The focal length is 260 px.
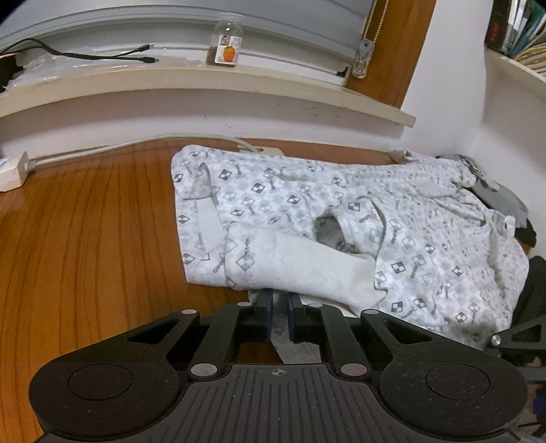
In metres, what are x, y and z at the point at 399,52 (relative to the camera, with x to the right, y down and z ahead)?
(0.235, -0.353, 0.361)

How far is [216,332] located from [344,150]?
45.9 centimetres

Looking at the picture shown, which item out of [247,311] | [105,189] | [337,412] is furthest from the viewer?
[105,189]

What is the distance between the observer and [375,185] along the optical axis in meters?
0.332

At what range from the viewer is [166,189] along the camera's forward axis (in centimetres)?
23.8

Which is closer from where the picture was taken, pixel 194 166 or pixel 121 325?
pixel 121 325

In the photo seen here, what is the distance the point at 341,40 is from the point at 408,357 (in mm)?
539

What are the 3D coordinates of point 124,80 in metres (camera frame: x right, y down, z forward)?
(-0.177, -0.177, 0.214)

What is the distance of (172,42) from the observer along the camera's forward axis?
0.291 meters

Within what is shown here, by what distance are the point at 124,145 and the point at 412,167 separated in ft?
1.565

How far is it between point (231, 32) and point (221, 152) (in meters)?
0.201

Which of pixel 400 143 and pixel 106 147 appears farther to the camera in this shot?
pixel 400 143

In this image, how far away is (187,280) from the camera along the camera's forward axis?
16.7cm

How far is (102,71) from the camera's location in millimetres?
194

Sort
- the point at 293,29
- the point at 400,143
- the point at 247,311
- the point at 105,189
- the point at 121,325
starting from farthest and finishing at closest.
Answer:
1. the point at 400,143
2. the point at 293,29
3. the point at 105,189
4. the point at 121,325
5. the point at 247,311

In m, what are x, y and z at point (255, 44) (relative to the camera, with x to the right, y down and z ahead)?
(-0.042, -0.334, 0.359)

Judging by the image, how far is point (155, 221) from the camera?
20.2 centimetres

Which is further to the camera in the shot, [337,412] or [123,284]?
[123,284]

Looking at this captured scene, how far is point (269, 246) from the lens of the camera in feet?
0.483

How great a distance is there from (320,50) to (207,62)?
23.3 centimetres

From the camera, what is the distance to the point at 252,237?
15.0 centimetres

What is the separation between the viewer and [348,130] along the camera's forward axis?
0.468 metres

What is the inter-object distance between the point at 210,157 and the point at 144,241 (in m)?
0.114
